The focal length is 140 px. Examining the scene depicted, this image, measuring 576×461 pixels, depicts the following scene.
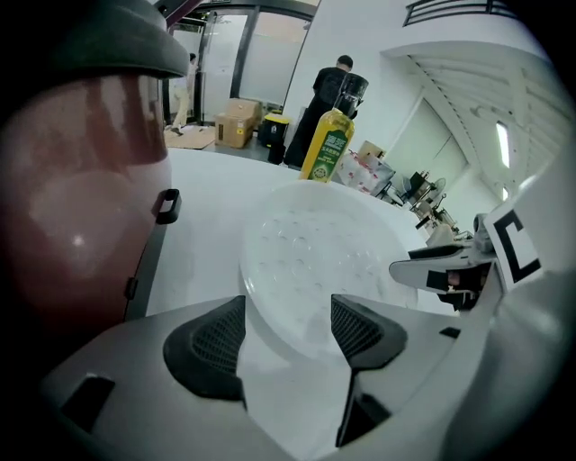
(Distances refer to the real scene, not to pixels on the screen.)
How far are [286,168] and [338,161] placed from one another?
140 mm

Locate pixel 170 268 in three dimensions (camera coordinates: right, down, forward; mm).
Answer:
(-123, 41, 113)

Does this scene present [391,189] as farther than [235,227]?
Yes

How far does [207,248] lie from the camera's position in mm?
139

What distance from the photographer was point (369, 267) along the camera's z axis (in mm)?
181

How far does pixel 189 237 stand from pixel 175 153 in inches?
9.79

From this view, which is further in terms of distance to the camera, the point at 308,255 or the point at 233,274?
the point at 308,255

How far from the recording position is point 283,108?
1.878 meters

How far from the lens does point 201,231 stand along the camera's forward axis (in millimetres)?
149

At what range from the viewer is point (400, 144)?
7.019 ft

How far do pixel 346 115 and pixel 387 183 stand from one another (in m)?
3.007

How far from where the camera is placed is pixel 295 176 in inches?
11.55

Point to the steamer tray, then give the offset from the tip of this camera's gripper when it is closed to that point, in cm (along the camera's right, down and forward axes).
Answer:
(311, 248), offset (2.3, -2.9, 6.7)

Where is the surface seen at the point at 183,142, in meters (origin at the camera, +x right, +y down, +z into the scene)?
(-1.699, -1.408, 1.641)

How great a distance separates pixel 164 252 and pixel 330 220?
8.13 inches

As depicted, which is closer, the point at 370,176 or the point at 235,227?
the point at 235,227

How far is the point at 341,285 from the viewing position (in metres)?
0.156

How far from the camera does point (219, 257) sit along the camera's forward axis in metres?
0.137
